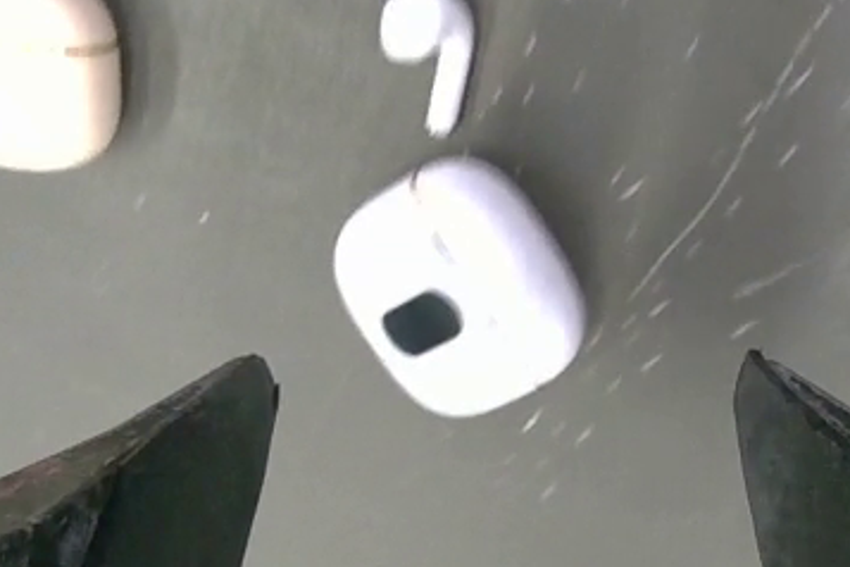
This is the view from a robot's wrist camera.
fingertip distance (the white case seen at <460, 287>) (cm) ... 5
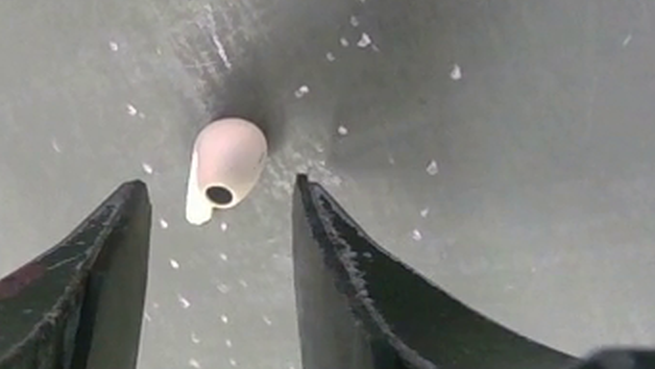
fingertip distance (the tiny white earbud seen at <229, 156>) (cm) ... 1
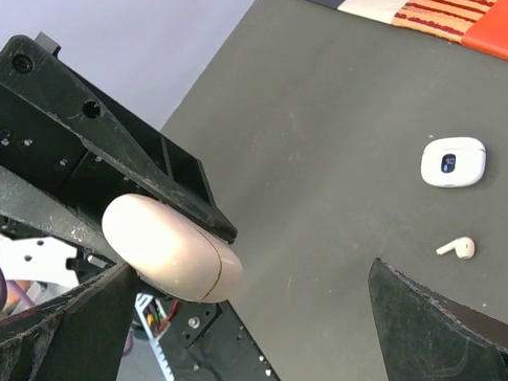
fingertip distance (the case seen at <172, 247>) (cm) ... 3
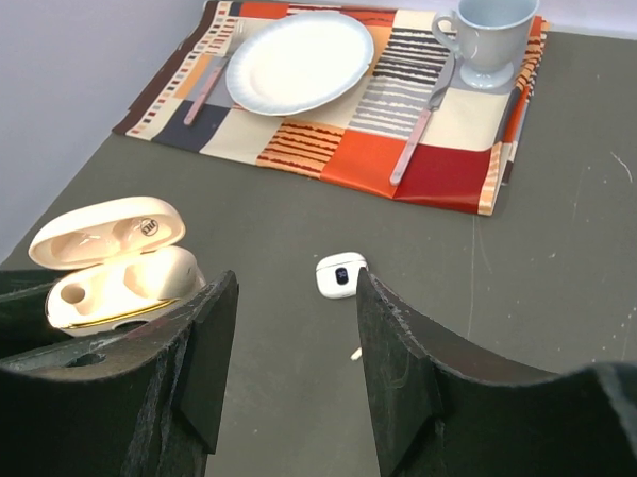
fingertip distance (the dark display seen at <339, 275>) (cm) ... 27
